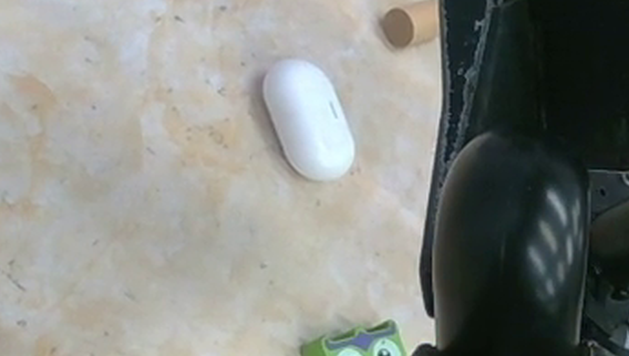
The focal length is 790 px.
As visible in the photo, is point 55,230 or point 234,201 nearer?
point 55,230

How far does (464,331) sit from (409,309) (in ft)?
1.068

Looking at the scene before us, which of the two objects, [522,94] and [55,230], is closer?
[522,94]

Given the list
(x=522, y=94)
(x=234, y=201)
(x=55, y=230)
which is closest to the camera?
(x=522, y=94)

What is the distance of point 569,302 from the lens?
11.2cm

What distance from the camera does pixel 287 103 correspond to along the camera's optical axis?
1.394 feet

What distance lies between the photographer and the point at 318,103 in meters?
0.427

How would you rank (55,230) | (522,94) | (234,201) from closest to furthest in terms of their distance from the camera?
(522,94), (55,230), (234,201)

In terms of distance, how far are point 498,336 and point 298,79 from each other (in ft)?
1.071

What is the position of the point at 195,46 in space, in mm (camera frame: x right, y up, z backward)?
(-56, 65, -432)

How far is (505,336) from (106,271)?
26.8 centimetres

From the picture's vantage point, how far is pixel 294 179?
42.9cm

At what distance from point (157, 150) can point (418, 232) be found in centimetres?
15.3

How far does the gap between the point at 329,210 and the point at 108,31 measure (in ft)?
0.438

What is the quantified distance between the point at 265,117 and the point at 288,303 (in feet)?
0.334

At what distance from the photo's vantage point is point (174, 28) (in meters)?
0.429

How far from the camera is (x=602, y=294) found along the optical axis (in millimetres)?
507

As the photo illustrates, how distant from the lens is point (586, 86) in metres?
0.193

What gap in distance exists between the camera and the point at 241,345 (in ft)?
1.225

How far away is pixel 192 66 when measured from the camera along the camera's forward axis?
0.426 m

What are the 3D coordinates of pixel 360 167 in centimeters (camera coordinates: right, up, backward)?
(2.7, 0.6, -46.1)

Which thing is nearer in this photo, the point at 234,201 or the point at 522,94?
the point at 522,94

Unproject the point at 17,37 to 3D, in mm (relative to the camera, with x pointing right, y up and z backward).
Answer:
(-121, 58, -382)
